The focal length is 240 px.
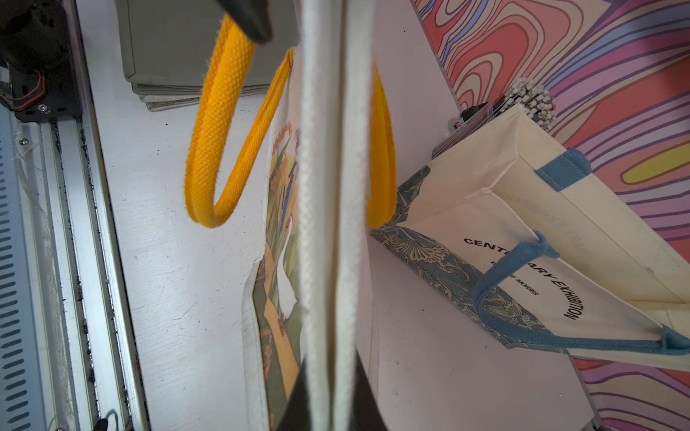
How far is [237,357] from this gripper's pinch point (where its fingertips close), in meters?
0.314

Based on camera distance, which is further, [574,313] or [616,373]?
[616,373]

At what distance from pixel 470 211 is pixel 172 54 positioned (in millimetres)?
484

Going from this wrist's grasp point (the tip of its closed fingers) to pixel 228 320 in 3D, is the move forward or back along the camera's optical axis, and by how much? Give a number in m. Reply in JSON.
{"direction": "forward", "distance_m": 0.254}

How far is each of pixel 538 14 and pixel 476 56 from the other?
12.1 centimetres

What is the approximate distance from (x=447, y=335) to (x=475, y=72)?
54.2cm

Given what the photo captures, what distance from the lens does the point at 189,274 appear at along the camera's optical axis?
1.152ft

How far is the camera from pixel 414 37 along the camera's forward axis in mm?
601

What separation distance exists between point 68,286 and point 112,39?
0.373m

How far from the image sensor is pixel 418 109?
1.793 feet

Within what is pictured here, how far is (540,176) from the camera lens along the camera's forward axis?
0.284 meters

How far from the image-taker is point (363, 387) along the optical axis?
7.1 cm

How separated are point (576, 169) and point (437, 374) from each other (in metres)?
0.346

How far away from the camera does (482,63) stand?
0.543 m

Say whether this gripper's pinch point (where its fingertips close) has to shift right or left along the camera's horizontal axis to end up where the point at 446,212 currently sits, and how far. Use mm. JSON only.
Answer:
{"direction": "right", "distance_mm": 126}

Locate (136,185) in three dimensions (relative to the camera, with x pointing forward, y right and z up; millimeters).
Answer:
(361, -295, 41)

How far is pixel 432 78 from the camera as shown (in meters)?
0.583

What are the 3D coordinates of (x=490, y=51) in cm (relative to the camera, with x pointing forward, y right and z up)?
(52.4, 34.1, 33.2)

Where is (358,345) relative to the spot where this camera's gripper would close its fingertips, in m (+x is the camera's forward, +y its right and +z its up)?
(0.135, 0.023, -0.065)

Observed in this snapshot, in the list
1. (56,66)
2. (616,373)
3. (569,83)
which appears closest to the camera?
(56,66)

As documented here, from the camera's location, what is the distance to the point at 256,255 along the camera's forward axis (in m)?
0.380

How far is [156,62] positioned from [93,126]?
132 millimetres

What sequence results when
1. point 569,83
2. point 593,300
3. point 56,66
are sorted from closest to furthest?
point 593,300 < point 56,66 < point 569,83

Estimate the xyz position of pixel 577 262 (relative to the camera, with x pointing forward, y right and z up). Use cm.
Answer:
(34.0, 34.5, -6.2)

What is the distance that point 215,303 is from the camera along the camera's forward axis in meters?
0.351

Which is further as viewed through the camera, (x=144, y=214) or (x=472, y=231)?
(x=144, y=214)

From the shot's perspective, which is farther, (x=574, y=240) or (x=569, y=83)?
(x=569, y=83)
